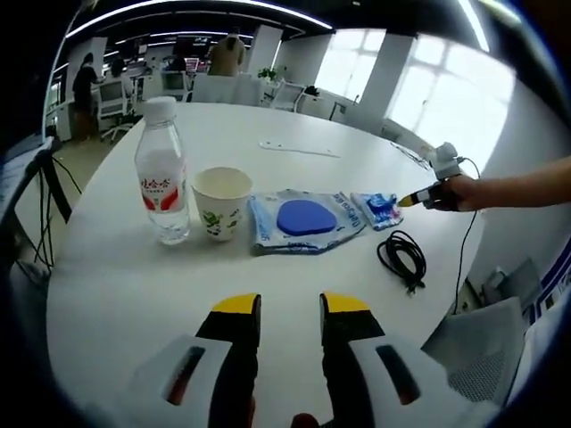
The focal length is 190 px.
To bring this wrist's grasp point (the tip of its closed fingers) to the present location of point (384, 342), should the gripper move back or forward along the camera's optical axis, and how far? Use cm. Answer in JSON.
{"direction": "back", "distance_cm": 7.5}

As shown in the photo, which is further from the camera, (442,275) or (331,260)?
(442,275)

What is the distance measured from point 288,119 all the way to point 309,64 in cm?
471.9

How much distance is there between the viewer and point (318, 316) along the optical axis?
0.646ft

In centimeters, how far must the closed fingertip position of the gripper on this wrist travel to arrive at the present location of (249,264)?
11.5

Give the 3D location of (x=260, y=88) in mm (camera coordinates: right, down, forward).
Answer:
(-191, -787, 1002)

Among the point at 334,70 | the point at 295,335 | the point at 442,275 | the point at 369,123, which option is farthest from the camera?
the point at 334,70

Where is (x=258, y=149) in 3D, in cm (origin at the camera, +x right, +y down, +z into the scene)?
(-8.9, -17.2, 48.8)

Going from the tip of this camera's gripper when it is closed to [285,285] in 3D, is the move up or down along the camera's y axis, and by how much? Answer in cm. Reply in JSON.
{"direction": "down", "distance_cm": 3.9}

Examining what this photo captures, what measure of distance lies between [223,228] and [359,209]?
26.4 cm

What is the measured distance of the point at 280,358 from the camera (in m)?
0.15

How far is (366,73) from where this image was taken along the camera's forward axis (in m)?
2.61

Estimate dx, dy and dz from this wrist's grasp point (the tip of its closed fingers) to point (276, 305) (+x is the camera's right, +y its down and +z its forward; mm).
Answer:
(-14, 55, 71)

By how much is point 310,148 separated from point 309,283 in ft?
1.58

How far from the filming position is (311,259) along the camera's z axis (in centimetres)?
26.0

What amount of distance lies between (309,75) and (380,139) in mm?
4056

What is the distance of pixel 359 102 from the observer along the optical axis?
9.267ft

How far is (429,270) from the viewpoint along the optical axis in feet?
1.01

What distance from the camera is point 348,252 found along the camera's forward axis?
0.952 ft

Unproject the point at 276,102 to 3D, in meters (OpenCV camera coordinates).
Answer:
(-0.202, -1.501, 2.246)

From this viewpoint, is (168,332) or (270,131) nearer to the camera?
(168,332)

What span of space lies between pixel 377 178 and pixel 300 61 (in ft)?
18.50

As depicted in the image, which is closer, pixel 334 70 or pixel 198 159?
pixel 198 159

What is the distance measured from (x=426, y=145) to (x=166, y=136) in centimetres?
279.5

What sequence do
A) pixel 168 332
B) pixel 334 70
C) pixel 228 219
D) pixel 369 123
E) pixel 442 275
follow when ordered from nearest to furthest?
1. pixel 168 332
2. pixel 228 219
3. pixel 442 275
4. pixel 369 123
5. pixel 334 70

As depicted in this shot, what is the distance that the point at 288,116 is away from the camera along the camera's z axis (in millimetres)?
922

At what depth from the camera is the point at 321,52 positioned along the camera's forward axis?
3427mm
